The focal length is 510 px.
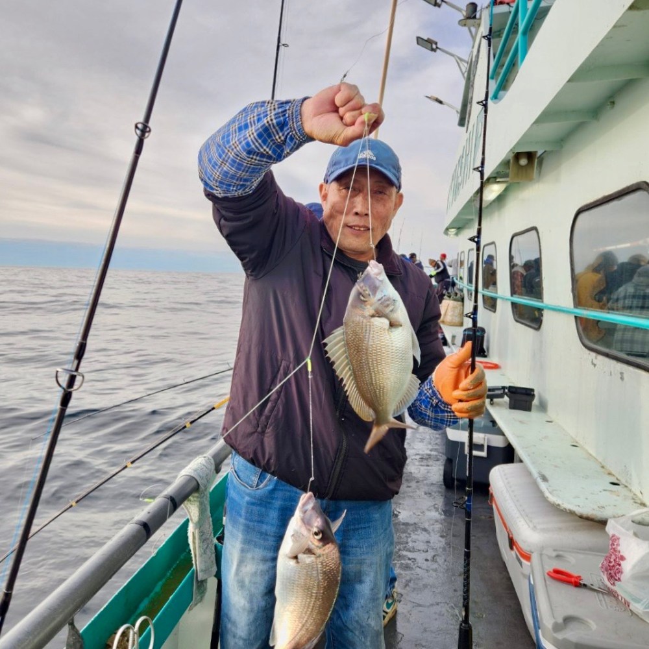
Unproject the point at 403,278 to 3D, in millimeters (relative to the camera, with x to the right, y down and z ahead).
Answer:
(377, -222, 2438)

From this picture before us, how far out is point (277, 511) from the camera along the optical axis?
2.13 m

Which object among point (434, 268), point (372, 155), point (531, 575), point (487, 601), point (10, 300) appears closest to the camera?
point (372, 155)

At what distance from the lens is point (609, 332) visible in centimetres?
358

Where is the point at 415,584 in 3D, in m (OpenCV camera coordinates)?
(0.66, 1.88, 3.69)

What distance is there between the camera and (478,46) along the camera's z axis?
9164 mm

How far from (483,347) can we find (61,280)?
5331cm

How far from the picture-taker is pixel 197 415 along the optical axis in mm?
3357

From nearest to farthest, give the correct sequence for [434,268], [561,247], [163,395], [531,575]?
[531,575], [561,247], [163,395], [434,268]

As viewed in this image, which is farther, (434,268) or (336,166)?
(434,268)

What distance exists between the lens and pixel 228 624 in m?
2.21

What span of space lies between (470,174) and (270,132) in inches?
299

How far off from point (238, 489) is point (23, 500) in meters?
5.94

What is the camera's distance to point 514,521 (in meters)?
3.27

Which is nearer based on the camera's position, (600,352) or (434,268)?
(600,352)

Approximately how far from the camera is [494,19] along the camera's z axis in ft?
28.4

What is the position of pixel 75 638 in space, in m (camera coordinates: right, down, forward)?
(-0.85, 1.07, 1.73)

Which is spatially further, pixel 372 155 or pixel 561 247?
pixel 561 247

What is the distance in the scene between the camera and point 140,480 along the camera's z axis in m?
7.29

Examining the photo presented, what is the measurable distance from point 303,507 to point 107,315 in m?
26.6

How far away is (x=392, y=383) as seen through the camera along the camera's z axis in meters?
1.77

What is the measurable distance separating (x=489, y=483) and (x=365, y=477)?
3522mm

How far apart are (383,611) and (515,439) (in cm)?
178
